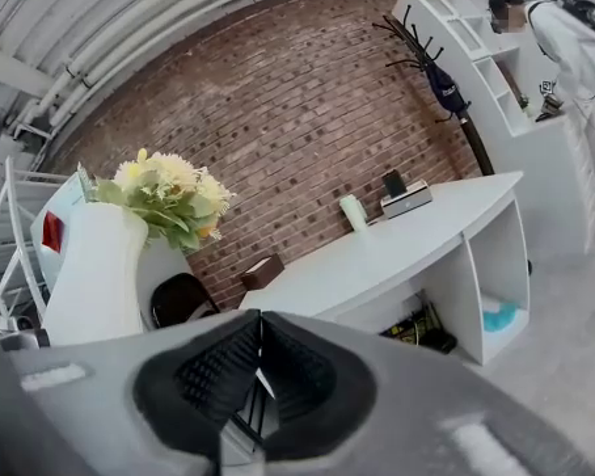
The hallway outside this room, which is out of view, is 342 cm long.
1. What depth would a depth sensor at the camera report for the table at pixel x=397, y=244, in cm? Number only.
72.7
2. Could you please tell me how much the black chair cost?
I'm sorry, but the price of the chair can't be told from the photo.
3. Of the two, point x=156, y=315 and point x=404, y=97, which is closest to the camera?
point x=156, y=315
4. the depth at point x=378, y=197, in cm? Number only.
118.0
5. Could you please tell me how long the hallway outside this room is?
It is 342 cm long.
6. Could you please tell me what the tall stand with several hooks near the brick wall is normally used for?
It is normally used for hanging up coats, hats and similar items.
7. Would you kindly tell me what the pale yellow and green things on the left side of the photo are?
They are a bunch of flowers with green leaves.
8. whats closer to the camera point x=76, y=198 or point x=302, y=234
point x=76, y=198
